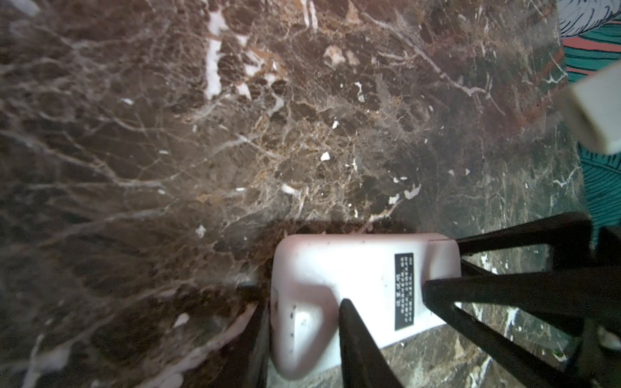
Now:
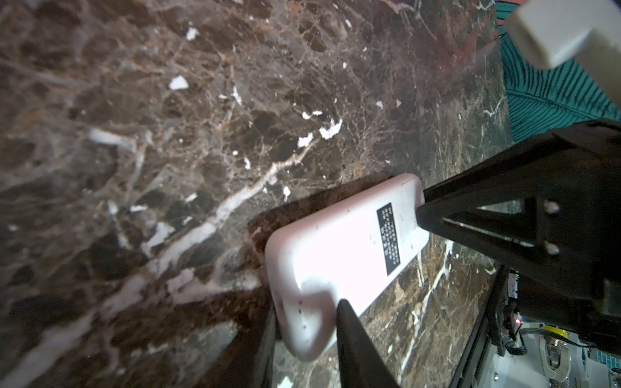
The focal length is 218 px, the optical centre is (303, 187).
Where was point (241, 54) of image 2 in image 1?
[360, 136]
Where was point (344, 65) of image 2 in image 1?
[426, 141]
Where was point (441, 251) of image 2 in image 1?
[503, 319]
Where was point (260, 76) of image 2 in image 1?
[369, 151]
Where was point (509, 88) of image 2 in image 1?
[585, 157]
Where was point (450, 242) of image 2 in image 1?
[513, 312]
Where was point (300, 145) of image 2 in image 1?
[390, 202]
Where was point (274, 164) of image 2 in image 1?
[372, 215]
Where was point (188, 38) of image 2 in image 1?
[333, 127]
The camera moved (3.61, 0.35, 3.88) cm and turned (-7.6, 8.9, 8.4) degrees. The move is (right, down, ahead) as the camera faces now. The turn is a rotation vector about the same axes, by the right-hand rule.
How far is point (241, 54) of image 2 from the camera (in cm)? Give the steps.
In image 1: (360, 136)
Lens distortion: small, but non-square pixels can throw off triangulation
Estimated depth ≈ 9.7 cm
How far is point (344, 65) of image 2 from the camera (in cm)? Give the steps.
In image 1: (426, 141)
Lens distortion: small, but non-square pixels can throw off triangulation
Estimated depth ≈ 13.9 cm
